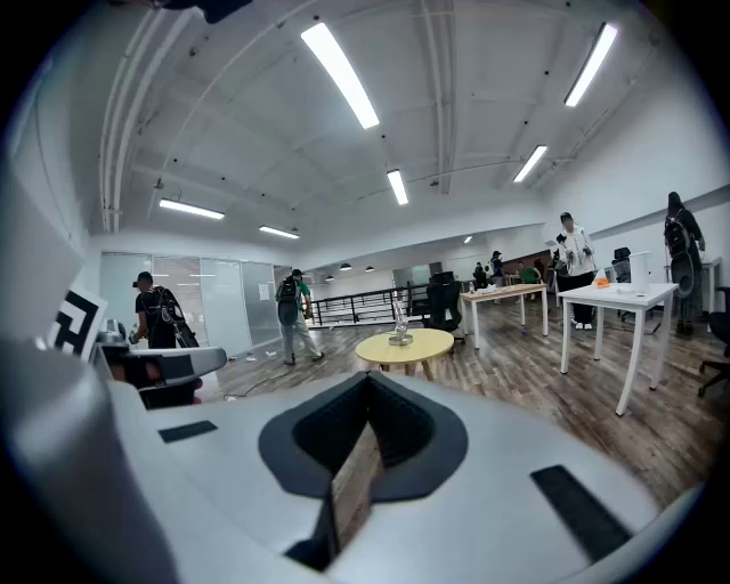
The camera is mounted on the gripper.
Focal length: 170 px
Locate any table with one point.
[410, 348]
